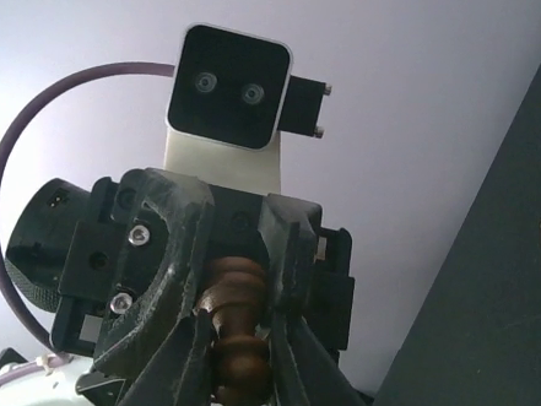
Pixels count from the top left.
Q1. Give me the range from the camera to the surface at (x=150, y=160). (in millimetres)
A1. 699 mm

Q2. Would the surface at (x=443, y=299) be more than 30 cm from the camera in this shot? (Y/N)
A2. Y

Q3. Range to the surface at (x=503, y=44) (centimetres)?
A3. 73.9 cm

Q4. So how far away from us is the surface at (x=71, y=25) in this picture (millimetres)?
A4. 686 mm

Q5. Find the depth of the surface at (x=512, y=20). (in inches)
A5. 29.0 in

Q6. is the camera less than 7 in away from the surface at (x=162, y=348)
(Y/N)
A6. Y

